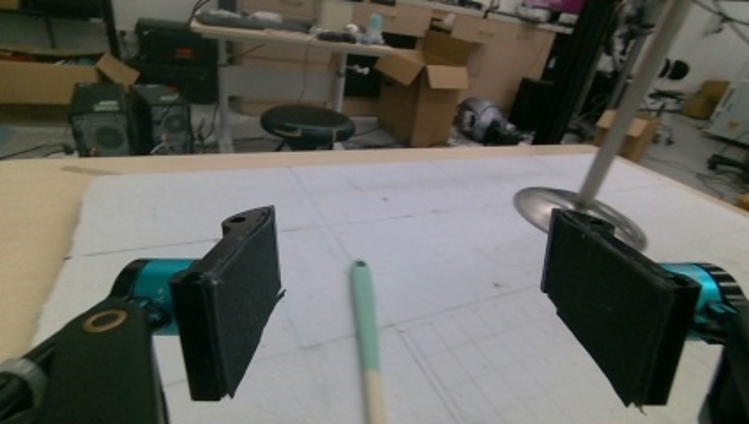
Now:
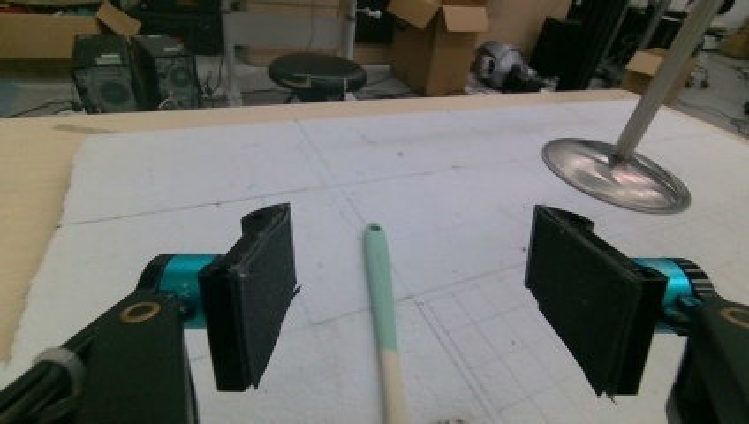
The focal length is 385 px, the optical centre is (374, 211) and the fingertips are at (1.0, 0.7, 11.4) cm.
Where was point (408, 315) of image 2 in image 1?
[390, 341]
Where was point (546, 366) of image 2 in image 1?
[514, 388]
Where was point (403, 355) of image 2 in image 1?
[385, 377]
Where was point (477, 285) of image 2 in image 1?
[453, 316]
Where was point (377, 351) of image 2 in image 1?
[361, 372]
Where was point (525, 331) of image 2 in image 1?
[496, 357]
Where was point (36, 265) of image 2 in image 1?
[46, 293]
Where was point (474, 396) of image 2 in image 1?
[448, 413]
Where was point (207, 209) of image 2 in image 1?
[206, 244]
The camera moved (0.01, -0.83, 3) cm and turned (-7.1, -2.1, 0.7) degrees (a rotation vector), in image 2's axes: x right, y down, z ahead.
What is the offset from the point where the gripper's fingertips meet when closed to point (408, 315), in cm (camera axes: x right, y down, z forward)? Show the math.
Same point in image 1: (390, 341)
Lens distortion: small
With the camera's turn undone = (390, 341) rotated by (7.1, 2.1, -0.7) degrees = (405, 290)
Disparity in y = 290 - 315 = -25 px
Pixels from centre = 290 - 211 = 79 px
Depth = (focal length * move down - pixels from centre * move ahead) / disparity = (385 * (-0.83) - 79 * 3) / (-25) = (-319.55 - 237) / (-25) = -556.55 / (-25) = 22.3 cm
Right of the camera = (x - centre x) * depth / focal length = (408 - 374) * 22.3 / 385 = 2.0 cm
Down from the camera = (y - centre y) * depth / focal length = (315 - 211) * 22.3 / 385 = 6.0 cm
From the fingertips = (right, down, depth) - fingertips = (2.0, 6.0, 22.3) - (1.0, 0.7, 11.4) = (1.0, 5.3, 10.9) cm
Between the fingers? no
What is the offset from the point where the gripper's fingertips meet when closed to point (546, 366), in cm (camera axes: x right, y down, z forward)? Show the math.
Same point in image 1: (514, 388)
Lens distortion: small
With the camera's turn undone = (514, 388) rotated by (7.1, 2.1, -0.7) degrees = (525, 333)
Disparity in y = 333 - 366 = -33 px
Pixels from centre = 333 - 211 = 122 px
Depth = (focal length * move down - pixels from centre * move ahead) / disparity = (385 * (-0.83) - 122 * 3) / (-33) = (-319.55 - 366) / (-33) = -685.55 / (-33) = 20.8 cm
Right of the camera = (x - centre x) * depth / focal length = (546 - 374) * 20.8 / 385 = 9.3 cm
Down from the camera = (y - centre y) * depth / focal length = (366 - 211) * 20.8 / 385 = 8.4 cm
From the fingertips = (right, down, depth) - fingertips = (9.3, 8.4, 20.8) - (1.0, 0.7, 11.4) = (8.3, 7.7, 9.4) cm
Between the fingers? no
